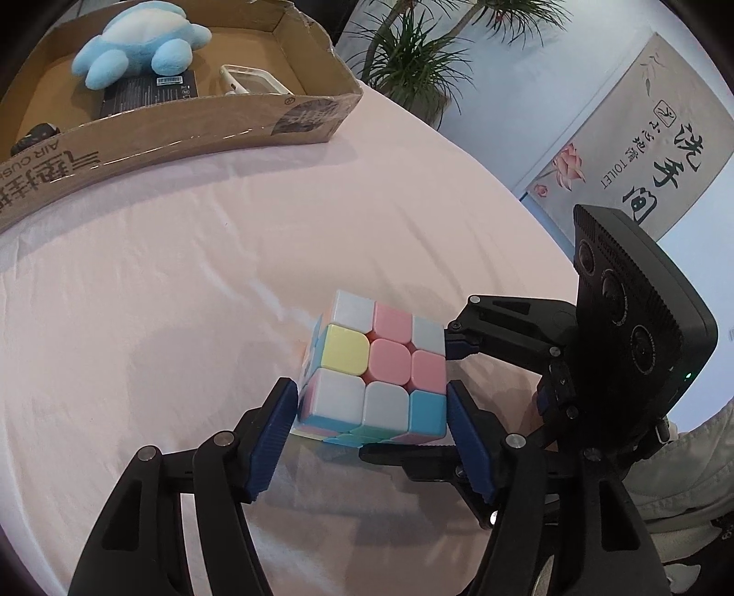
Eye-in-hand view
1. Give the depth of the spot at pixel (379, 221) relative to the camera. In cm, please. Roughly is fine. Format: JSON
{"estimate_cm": 24}
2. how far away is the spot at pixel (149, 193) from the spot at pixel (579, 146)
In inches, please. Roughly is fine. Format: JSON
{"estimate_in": 70}
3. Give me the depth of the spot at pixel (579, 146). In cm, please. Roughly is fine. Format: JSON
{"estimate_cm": 102}
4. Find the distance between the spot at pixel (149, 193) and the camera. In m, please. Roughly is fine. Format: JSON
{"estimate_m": 0.15}
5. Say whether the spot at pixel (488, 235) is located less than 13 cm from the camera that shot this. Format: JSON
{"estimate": false}
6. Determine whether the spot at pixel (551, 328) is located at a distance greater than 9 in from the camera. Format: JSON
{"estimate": false}
